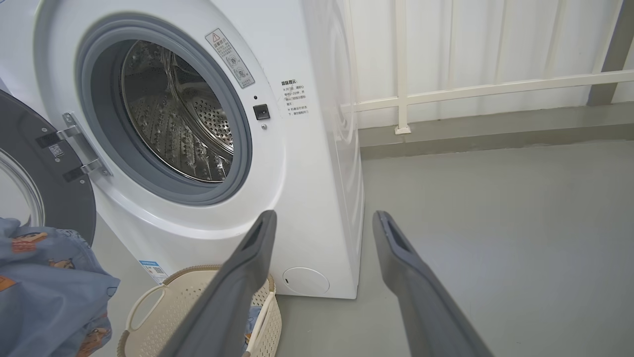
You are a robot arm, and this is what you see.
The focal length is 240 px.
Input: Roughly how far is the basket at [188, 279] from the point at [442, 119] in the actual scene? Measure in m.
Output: roughly 1.199 metres
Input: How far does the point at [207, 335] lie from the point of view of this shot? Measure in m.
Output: roughly 0.053 metres
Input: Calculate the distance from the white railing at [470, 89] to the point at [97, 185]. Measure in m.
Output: roughly 1.277 metres
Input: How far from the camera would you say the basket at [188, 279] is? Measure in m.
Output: roughly 0.551 metres
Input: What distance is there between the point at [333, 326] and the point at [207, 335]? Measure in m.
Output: roughly 0.530 metres
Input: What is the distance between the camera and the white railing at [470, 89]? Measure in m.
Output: roughly 1.021 metres
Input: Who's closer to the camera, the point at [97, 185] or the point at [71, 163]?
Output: the point at [71, 163]
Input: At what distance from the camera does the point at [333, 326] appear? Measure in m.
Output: roughly 0.505 metres
